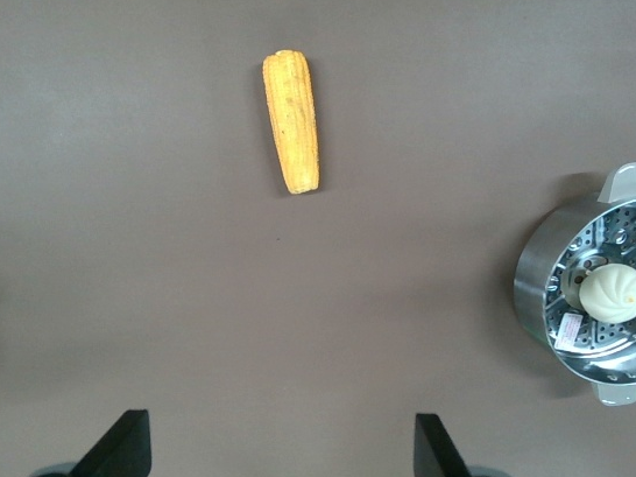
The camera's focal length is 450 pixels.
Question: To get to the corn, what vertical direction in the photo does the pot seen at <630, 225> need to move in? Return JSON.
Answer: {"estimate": "up"}

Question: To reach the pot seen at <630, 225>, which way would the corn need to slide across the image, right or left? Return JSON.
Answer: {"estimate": "right"}

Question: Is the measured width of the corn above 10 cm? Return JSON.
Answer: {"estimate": false}

